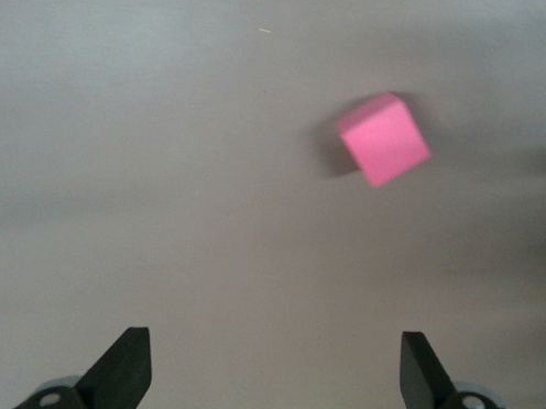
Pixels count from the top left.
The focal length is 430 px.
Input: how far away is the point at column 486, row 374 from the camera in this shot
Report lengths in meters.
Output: roughly 0.543 meters
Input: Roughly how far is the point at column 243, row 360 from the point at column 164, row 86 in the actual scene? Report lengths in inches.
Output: roughly 13.6 inches
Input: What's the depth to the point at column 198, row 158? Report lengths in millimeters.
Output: roughly 450 millimeters
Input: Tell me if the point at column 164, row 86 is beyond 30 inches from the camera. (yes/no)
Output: no
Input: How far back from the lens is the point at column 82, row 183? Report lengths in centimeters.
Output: roughly 46.7 centimeters
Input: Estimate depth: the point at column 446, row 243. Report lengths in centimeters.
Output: roughly 47.3 centimeters
